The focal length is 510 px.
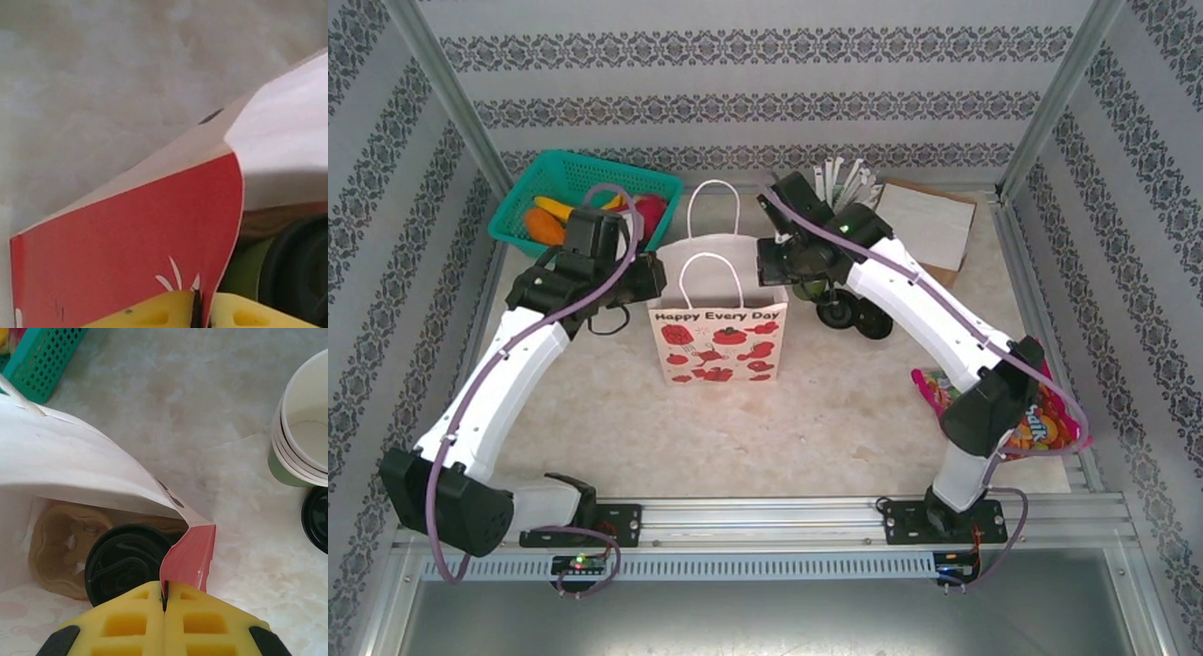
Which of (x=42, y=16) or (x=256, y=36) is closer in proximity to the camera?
(x=42, y=16)

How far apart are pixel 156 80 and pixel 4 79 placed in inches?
4.11

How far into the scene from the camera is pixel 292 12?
1.385 feet

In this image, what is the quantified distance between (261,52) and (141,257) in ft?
1.03

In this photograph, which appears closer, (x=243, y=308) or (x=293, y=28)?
(x=243, y=308)

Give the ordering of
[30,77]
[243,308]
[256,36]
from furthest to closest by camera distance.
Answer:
[256,36]
[30,77]
[243,308]

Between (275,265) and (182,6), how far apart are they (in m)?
0.23

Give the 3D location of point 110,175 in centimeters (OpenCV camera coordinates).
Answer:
(-3.5, 0.7, 35.1)

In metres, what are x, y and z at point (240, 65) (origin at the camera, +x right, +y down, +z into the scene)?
(0.061, -0.078, 0.397)

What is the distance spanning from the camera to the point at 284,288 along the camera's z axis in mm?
246

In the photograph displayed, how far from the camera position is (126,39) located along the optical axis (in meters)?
0.37

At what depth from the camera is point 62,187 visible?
1.115 ft

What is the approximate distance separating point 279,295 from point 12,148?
19.0 centimetres

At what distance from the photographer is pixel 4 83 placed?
339mm

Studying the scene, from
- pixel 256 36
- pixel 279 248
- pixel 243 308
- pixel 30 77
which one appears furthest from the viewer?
pixel 256 36

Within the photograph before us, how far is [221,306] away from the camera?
84 mm

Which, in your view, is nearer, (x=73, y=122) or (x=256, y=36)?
(x=73, y=122)

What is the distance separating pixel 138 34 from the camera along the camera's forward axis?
1.229ft

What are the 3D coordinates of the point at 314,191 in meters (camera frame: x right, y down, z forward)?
(0.082, 0.015, 0.276)

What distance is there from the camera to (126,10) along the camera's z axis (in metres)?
0.38

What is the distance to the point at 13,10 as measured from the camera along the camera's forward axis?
34.9 centimetres

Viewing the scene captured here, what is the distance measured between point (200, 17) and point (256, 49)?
52mm

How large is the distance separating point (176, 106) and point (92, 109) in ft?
0.20
